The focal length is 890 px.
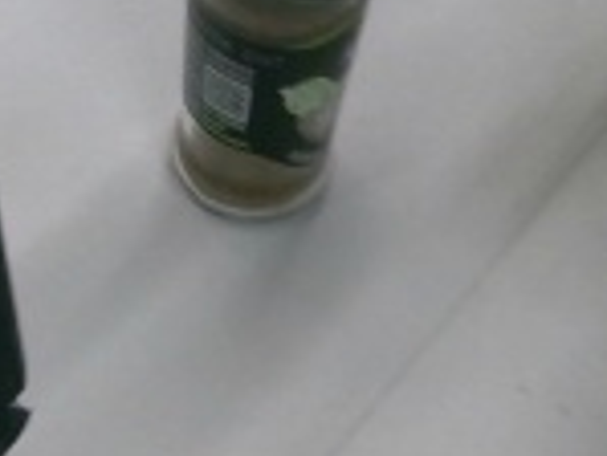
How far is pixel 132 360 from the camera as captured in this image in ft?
0.661

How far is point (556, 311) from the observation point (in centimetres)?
22.5

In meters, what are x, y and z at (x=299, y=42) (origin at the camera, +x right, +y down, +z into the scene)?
(0.000, -0.035, 0.177)

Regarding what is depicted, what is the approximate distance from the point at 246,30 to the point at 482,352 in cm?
9.6

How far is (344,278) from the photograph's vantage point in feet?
0.727

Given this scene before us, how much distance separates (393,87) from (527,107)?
4.1 centimetres

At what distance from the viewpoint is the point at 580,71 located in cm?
27.7

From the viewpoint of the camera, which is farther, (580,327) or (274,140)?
(580,327)

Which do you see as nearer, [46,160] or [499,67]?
[46,160]

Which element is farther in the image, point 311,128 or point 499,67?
point 499,67

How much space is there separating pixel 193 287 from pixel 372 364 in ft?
0.154

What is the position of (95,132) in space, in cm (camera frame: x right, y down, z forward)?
(-5.3, -2.4, 23.7)

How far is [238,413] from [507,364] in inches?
2.66

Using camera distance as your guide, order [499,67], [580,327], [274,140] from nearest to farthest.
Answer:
[274,140], [580,327], [499,67]

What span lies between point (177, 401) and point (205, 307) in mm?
25

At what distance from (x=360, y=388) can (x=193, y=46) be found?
0.084 m

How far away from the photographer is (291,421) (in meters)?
0.198

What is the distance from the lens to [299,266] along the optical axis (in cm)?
22.2

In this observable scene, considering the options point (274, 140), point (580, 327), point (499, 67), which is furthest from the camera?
point (499, 67)

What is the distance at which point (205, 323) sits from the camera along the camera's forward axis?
209 millimetres

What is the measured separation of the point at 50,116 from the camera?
0.238 metres

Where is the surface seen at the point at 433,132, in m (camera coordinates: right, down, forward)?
(0.038, -0.027, 0.254)

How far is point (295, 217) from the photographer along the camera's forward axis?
23.0 cm
